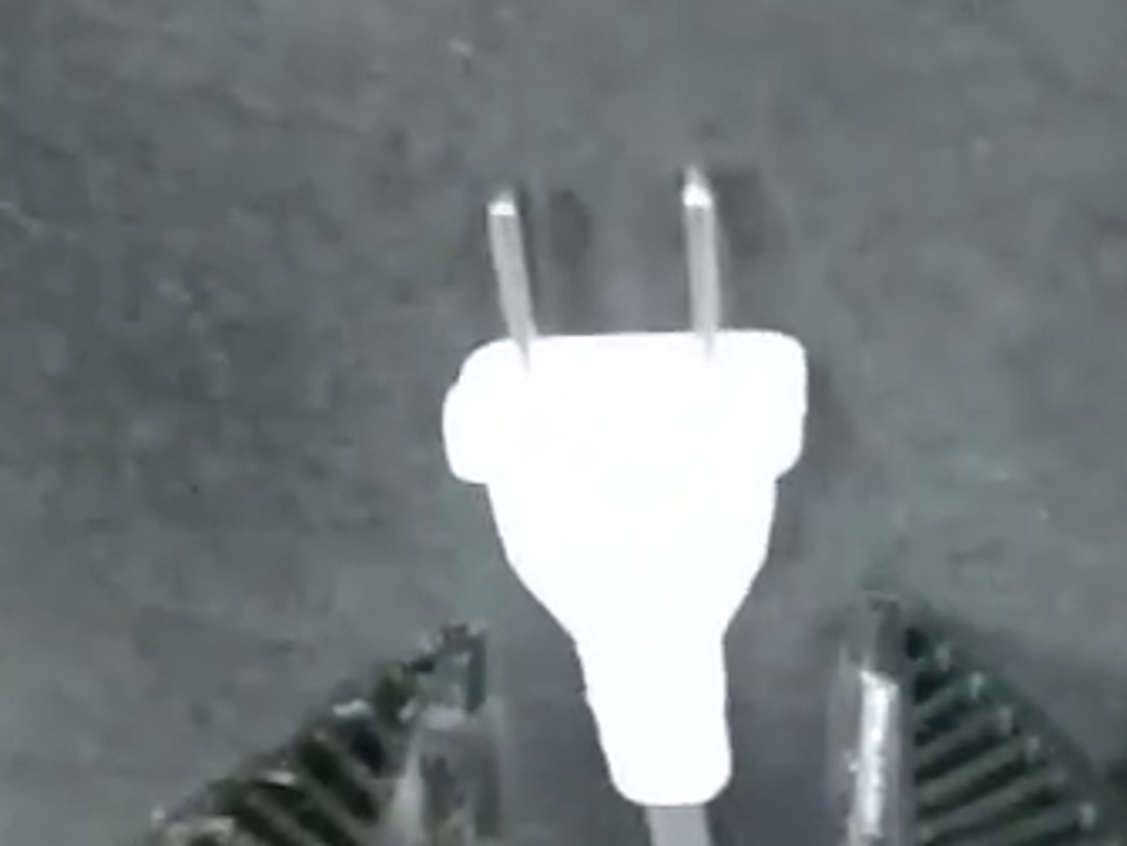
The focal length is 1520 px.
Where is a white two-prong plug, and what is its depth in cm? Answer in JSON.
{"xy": [632, 451], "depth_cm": 11.0}
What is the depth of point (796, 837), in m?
0.14
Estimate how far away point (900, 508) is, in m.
0.12
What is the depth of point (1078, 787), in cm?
10.2
